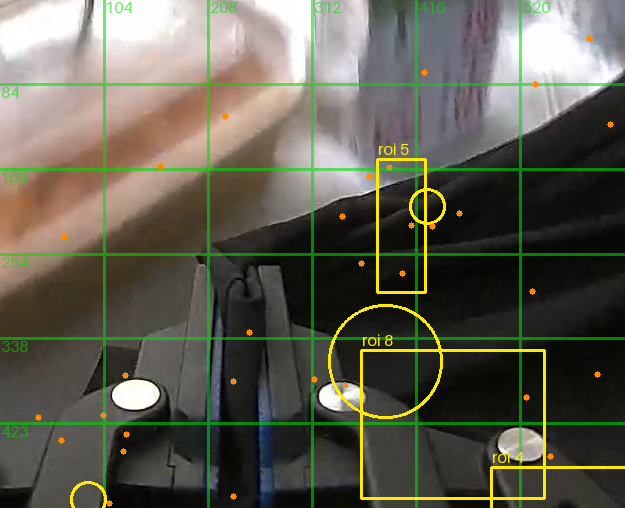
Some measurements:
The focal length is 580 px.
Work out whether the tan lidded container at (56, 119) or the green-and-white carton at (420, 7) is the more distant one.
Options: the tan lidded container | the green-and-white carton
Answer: the green-and-white carton
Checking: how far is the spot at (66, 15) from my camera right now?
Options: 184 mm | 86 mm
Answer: 184 mm
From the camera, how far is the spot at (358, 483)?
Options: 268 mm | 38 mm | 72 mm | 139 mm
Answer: 72 mm
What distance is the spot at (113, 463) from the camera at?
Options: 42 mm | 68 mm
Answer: 68 mm
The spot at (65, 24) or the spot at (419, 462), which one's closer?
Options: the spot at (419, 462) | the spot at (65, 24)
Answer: the spot at (419, 462)
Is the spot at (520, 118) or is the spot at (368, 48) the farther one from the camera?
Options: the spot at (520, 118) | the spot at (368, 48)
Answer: the spot at (520, 118)
